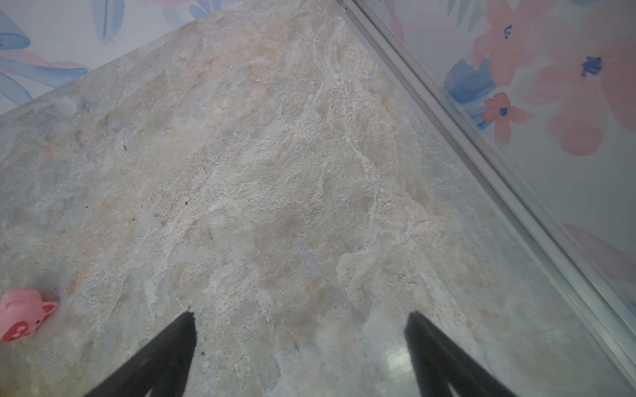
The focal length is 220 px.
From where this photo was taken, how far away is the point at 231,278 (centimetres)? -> 20.1 cm
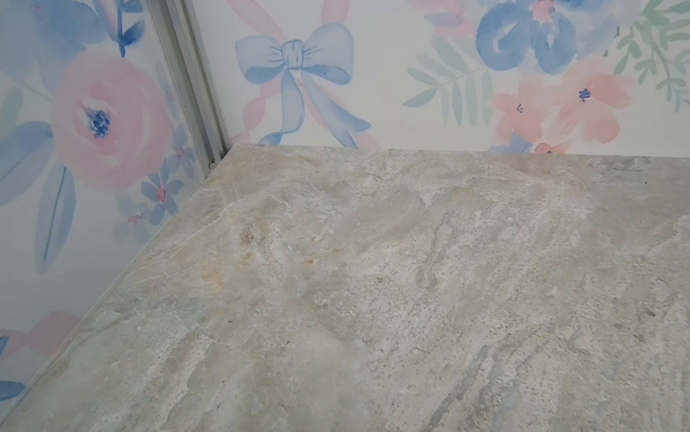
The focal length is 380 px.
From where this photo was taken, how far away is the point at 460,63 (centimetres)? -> 42.5 cm
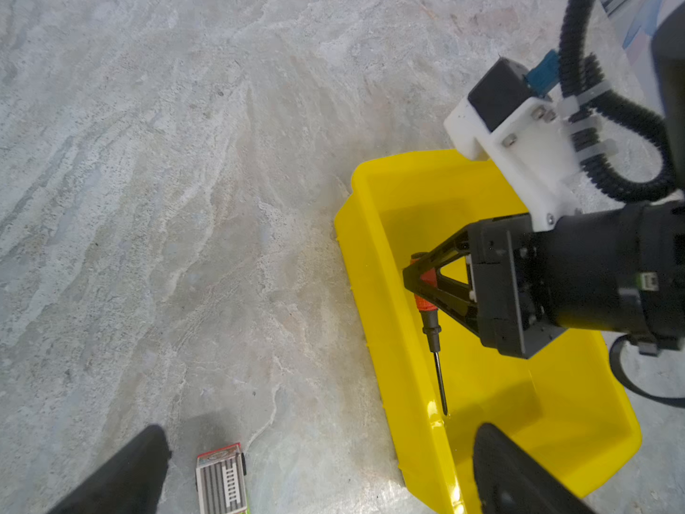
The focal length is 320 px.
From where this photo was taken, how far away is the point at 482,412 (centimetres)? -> 29.3 cm
